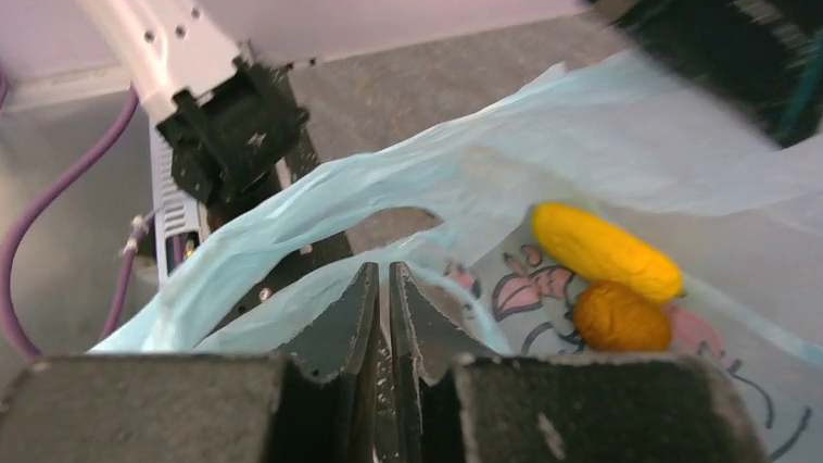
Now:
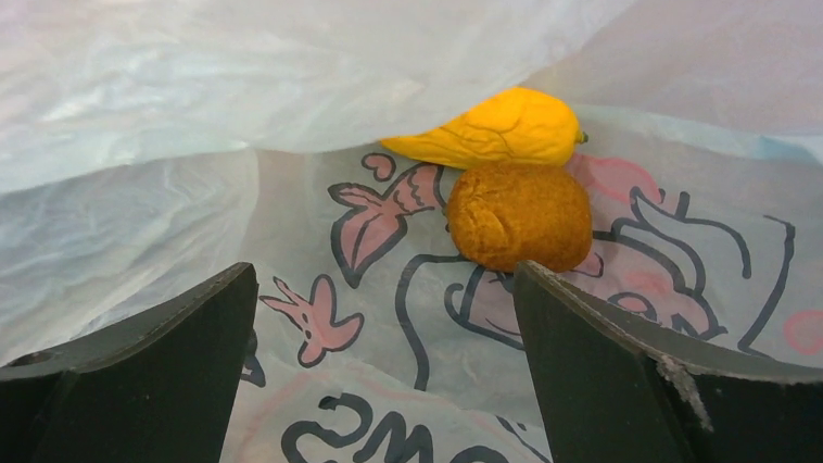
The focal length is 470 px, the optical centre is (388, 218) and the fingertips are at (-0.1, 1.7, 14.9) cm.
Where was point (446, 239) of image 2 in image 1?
[564, 322]
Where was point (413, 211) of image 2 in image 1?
[546, 295]
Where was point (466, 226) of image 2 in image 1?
[584, 307]
